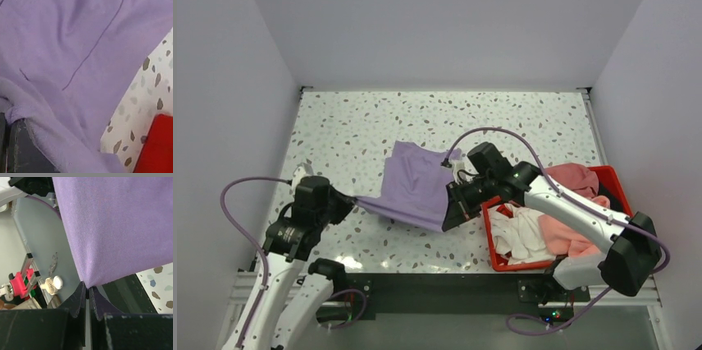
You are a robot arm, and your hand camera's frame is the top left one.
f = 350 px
How much distance separates the camera from the surface at (82, 108)? A rough figure will do. about 0.39 meters
the depth at the lavender t-shirt at (84, 17)? A rough figure will do. about 0.37 meters
I need to know which of the surface at (69, 125) and the surface at (137, 13) is farther from the camera. the surface at (137, 13)
Range to the surface at (100, 109)? A rough figure will do. about 0.42 meters
How far away from the viewer does the surface at (38, 19) sit? A rough figure will do. about 0.33 meters
Quick one: depth of the surface at (91, 24)? A rough figure will do. about 0.38 meters
